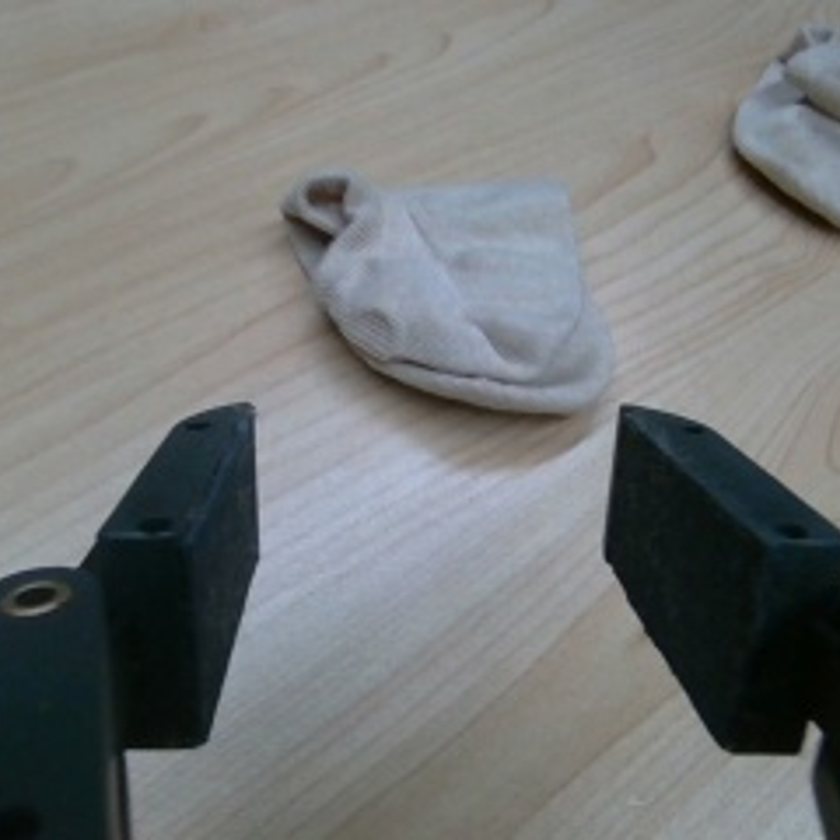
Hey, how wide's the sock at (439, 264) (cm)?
7.2 cm
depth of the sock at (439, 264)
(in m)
0.209 m
